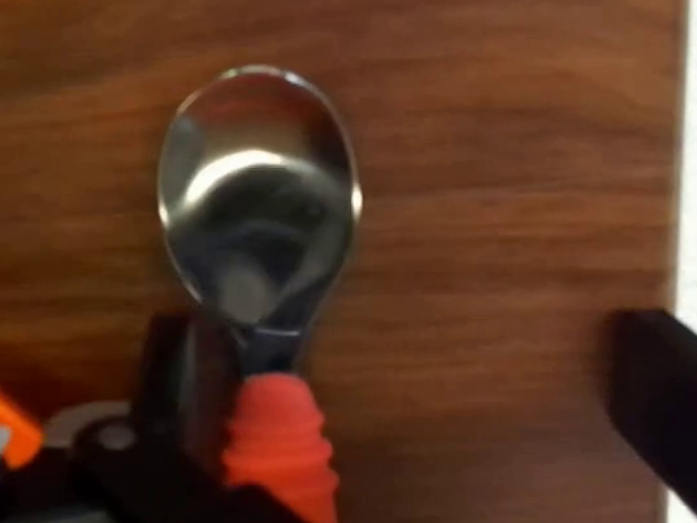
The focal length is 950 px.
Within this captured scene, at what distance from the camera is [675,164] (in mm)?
160

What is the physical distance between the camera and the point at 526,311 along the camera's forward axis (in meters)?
0.165

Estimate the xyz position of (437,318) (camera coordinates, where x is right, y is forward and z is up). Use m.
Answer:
(0.015, 0.164, -0.010)

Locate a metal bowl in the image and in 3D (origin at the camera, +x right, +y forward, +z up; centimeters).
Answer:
(259, 194), at (-1.4, 15.0, 1.1)

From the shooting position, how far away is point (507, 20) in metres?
0.151

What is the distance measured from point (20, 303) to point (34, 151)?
1.04 inches

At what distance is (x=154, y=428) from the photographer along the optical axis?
0.402 ft

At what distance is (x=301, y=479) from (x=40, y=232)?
59 mm

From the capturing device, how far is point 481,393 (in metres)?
0.169

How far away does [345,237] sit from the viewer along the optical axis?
6.10 inches

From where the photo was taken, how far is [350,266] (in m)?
0.160

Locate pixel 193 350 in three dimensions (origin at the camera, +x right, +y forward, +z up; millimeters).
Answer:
(-27, 162, -15)

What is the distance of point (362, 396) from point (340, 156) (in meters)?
0.044

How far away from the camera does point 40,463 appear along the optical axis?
11.8 centimetres

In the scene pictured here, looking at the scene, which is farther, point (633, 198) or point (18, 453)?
point (633, 198)

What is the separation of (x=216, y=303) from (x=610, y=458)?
0.076 metres

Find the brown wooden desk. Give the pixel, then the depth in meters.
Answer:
(509, 37), 0.152 meters
